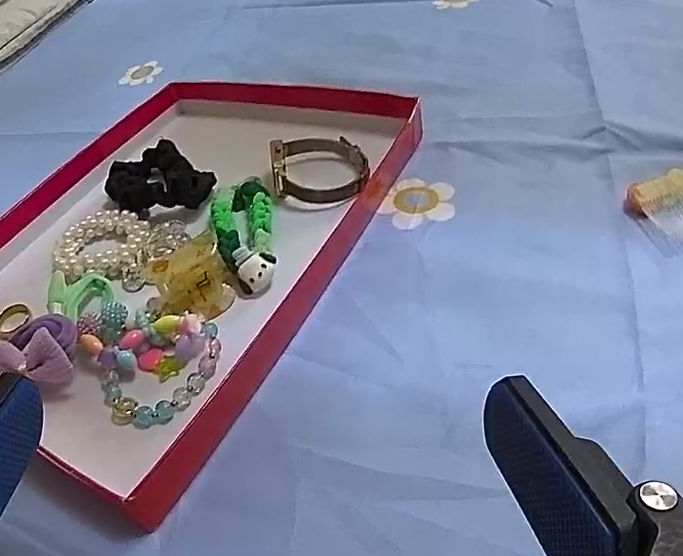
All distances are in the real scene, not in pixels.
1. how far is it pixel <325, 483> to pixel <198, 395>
7 cm.
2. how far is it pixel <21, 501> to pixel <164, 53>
47 cm.
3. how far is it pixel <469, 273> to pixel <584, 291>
6 cm.
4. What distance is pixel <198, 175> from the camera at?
33 cm.
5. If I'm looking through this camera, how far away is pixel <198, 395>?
23 cm.
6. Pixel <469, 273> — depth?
27 cm.
